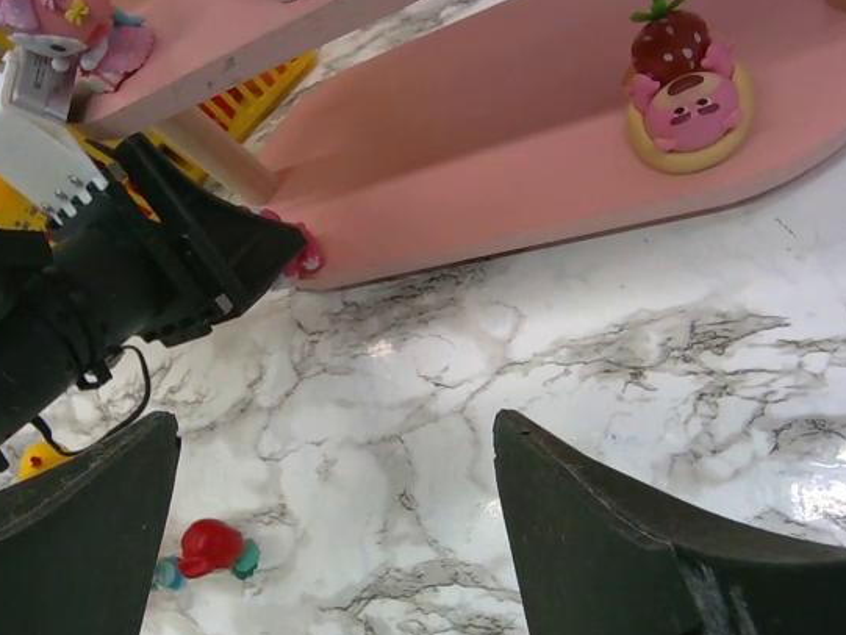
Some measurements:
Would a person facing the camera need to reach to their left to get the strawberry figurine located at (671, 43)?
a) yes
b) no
a
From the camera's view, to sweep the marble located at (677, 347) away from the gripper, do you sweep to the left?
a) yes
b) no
b
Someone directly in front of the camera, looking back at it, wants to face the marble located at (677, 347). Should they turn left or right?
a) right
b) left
b
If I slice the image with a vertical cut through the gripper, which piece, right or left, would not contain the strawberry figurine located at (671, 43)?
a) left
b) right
a
